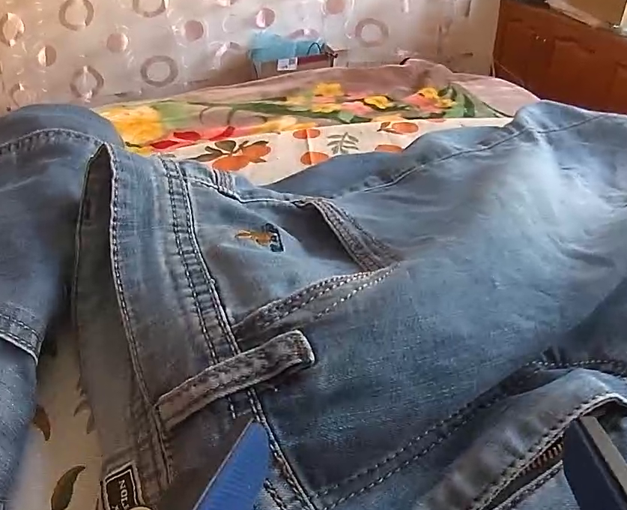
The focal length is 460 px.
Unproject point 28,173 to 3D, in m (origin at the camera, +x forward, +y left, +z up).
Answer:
(0.201, 0.147, 0.044)

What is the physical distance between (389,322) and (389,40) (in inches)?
74.24

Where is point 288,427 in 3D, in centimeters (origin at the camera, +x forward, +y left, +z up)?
(12.1, 0.8, -4.6)

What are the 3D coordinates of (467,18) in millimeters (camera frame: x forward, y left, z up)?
(1744, -605, 1044)

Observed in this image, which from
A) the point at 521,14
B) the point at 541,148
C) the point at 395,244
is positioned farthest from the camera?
the point at 521,14

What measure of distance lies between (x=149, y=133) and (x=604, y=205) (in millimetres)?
943

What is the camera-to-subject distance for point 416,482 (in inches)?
4.51

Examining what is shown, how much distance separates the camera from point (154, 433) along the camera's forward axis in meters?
0.13

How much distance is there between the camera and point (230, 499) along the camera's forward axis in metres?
0.08

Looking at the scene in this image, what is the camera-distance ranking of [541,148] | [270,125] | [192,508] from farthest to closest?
[270,125], [541,148], [192,508]

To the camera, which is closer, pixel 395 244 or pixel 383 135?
pixel 395 244

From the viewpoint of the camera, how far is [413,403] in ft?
0.41

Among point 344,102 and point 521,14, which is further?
point 521,14

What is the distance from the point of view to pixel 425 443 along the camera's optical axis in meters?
0.12

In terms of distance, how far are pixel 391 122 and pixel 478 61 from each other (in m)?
1.83

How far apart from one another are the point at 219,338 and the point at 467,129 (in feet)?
0.75

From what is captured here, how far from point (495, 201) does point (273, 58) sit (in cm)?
165.1

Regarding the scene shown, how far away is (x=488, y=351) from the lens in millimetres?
134

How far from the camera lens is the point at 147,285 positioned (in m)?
0.16

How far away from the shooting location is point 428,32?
5.773ft

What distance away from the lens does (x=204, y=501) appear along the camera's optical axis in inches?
2.92

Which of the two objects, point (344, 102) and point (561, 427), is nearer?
point (561, 427)

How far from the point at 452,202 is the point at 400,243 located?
4.1 cm
